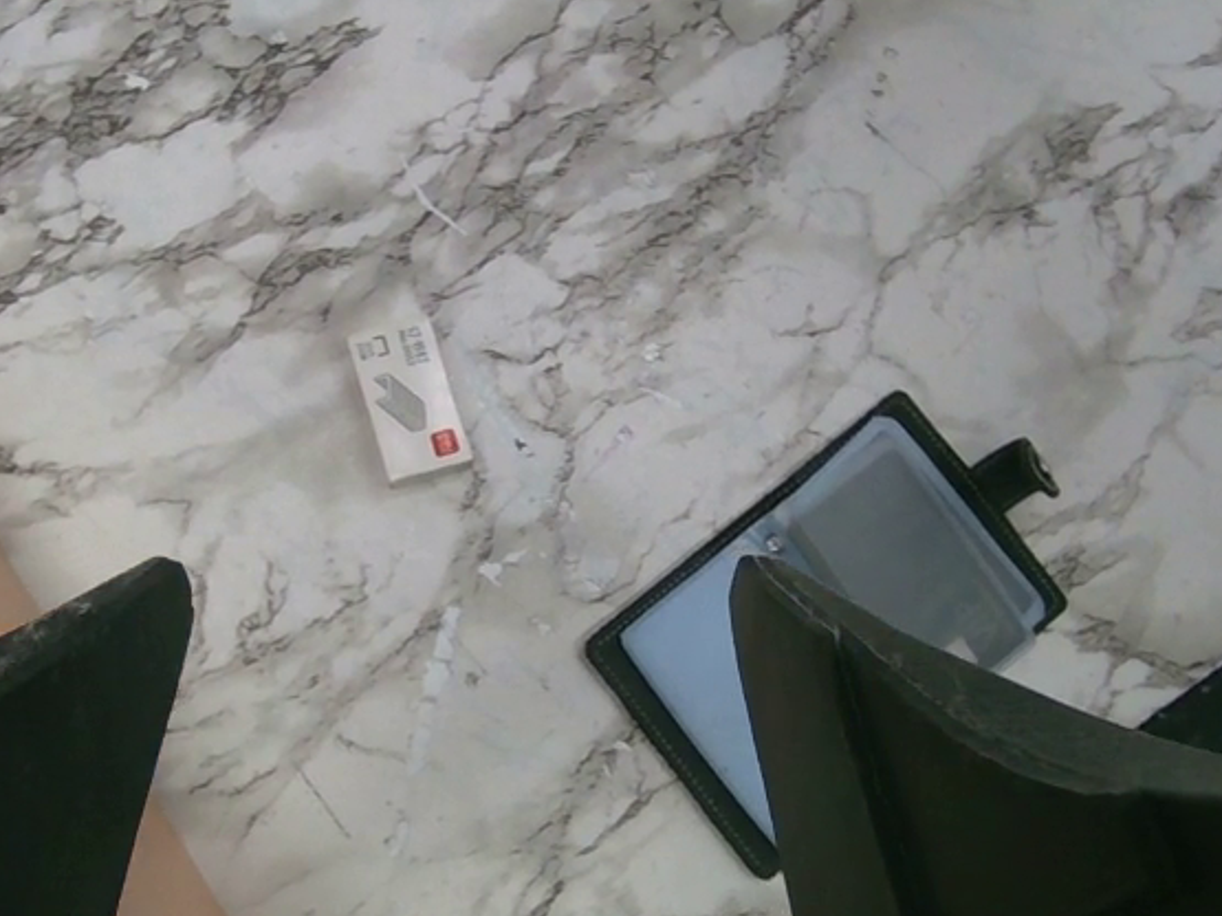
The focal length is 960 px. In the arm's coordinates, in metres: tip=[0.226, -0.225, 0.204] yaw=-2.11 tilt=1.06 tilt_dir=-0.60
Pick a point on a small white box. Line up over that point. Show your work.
Small white box: at (421, 434)
Going straight down, the gripper lands at: (425, 614)
Gap right in the image ≈ -0.003 m
Gap up in the image ≈ 0.060 m
Image right, in the arm's axes = (cos(yaw), sin(yaw)) = (cos(-2.11), sin(-2.11)) = (-0.513, -0.858)
Image up, in the arm's axes = (-sin(yaw), cos(yaw)) = (0.858, -0.513)
Move = gap right × image right + gap up × image up = -0.003 × (-0.513, -0.858) + 0.060 × (0.858, -0.513) = (0.053, -0.028) m
New position = tip + move = (0.226, -0.225) + (0.053, -0.028) = (0.279, -0.253) m
Distance to move = √(0.053² + (-0.028)²) = 0.060 m
Lined up before moving (within 0.02 m)? 0.060 ≥ 0.02, so no
